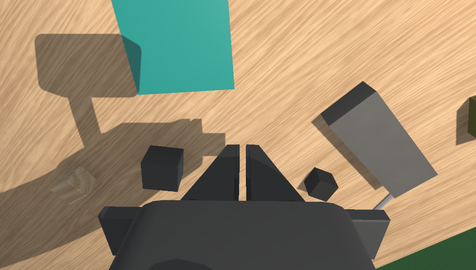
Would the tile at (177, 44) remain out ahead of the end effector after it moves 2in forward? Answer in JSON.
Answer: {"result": true}
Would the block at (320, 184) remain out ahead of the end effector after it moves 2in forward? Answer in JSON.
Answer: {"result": true}
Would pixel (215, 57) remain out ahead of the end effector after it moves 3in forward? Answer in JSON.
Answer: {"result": true}
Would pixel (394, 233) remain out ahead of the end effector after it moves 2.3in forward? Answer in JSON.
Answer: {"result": true}
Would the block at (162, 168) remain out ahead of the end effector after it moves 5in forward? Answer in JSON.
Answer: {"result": false}
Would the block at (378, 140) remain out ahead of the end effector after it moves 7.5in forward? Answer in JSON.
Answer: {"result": false}
